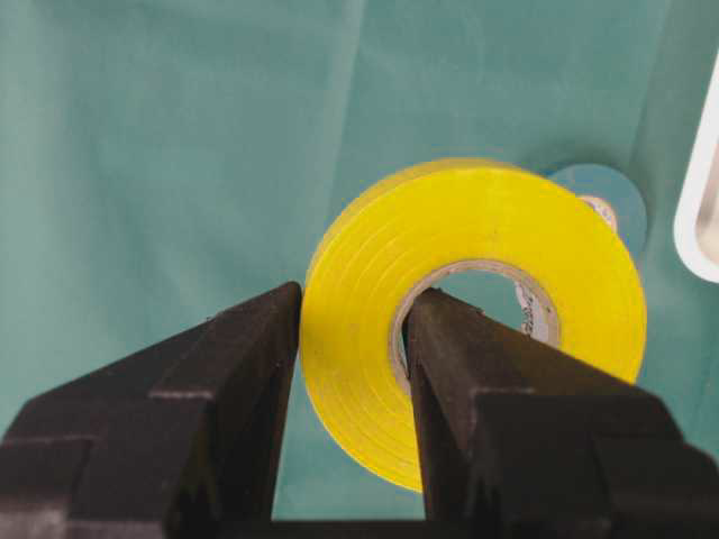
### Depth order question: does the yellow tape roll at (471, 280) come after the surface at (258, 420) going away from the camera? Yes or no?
Yes

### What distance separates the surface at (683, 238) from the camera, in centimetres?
37.3 centimetres

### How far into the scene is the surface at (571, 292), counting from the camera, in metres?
0.135 metres

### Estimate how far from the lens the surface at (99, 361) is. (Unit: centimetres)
40.2 centimetres

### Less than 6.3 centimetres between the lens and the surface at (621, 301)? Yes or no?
No

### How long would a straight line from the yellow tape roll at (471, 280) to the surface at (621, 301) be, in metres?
0.277 metres

